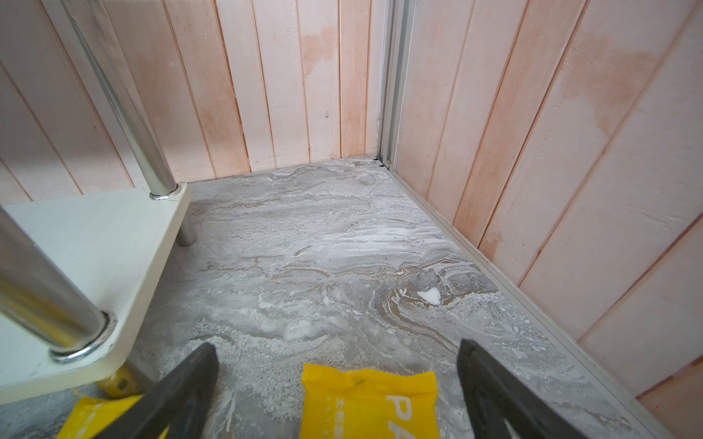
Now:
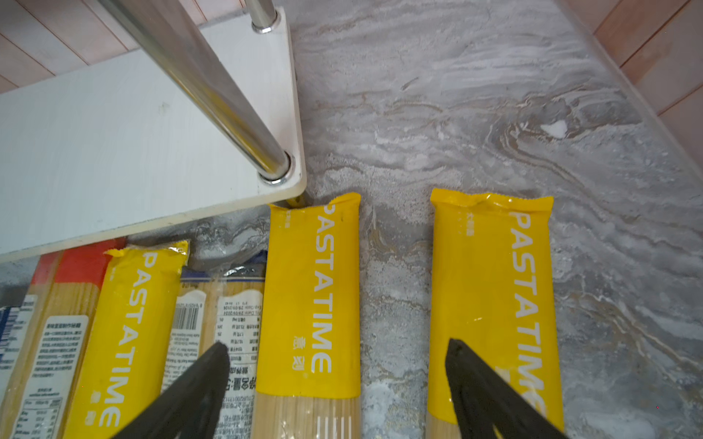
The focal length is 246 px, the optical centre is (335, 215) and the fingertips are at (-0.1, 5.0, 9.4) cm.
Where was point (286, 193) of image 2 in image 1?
[80, 374]
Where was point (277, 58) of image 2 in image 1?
[158, 219]
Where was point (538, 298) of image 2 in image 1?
out of view
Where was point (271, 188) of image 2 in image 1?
[58, 367]
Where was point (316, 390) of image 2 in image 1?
out of view
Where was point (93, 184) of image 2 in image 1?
out of view
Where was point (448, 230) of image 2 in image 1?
[312, 428]
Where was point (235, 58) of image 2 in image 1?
[116, 218]
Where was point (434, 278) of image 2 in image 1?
out of view
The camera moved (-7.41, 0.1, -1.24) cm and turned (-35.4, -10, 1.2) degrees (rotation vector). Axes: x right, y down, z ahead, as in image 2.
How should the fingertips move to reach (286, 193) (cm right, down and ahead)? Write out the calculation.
Same point in image 1: (80, 374)
Lens distortion: small
With the camera's turn undone = (80, 374) rotated by (35.4, 10, -1.2) degrees = (186, 200)
Parallax in x = 186 - 286 = -100 px
Pixels from centre = 186 - 335 = -149 px
Depth = (focal length × move right - pixels from centre × move ahead) / parallax = (246 × (-7.41) - (-149) × (-1.24)) / (-100) = (-1822.86 - 184.76) / (-100) = -2007.62 / (-100) = 20.1 cm
Right of the camera = (x - centre x) × depth / focal length = (286 - 335) × 20.1 / 246 = -4.0 cm
Down from the camera = (y - centre y) × depth / focal length = (193 - 215) × 20.1 / 246 = -1.8 cm
Offset = (right, down, depth) - fingertips = (-4.0, -1.8, 20.1) - (-0.1, 5.0, 9.4) = (-3.9, -6.8, 10.7) cm
Would closing now pinch that exact spot? no
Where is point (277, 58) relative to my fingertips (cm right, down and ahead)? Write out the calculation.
Same point in image 1: (158, 219)
Lens distortion: small
With the camera's turn undone = (158, 219) rotated by (35.4, 10, -1.2) degrees = (190, 60)
Parallax in x = 190 - 277 = -87 px
Pixels from centre = 190 - 335 = -145 px
Depth = (focal length × move right - pixels from centre × move ahead) / parallax = (246 × (-7.41) - (-145) × (-1.24)) / (-87) = (-1822.86 - 179.8) / (-87) = -2002.66 / (-87) = 23.0 cm
Right of the camera ≈ -5.4 cm
Down from the camera ≈ -13.7 cm
Offset = (right, down, depth) - fingertips = (-5.4, -13.7, 23.0) - (-0.1, 5.0, 9.4) = (-5.3, -18.7, 13.6) cm
Would closing now pinch that exact spot? no
